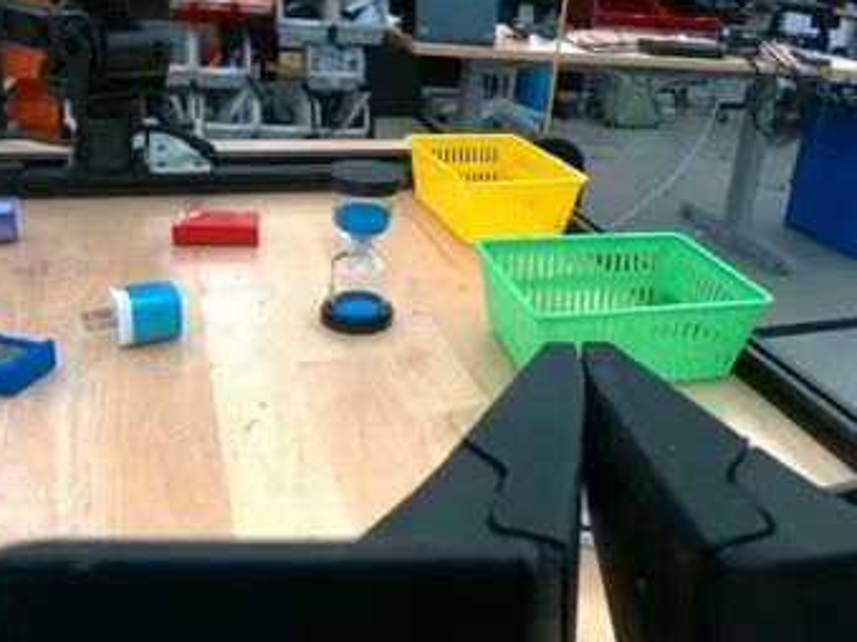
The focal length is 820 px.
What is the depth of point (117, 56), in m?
0.647
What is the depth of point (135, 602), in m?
0.036
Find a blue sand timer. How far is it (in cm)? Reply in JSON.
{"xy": [355, 314], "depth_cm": 50.8}
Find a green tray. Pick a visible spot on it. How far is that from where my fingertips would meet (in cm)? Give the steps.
Where the fingertips would meet: at (575, 375), depth ≈ 10.9 cm
Green tray: at (580, 276), depth ≈ 54.1 cm
Forward = object depth − fingertip depth = 54.1 − 10.9 = 43.2 cm
Right of the fingertips ≈ 4.5 cm
Down from the fingertips ≈ 0.8 cm
Distance = √(forward² + right² + down²) = √(43.2² + 4.5² + 0.8²) = 43.4 cm
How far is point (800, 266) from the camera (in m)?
3.011
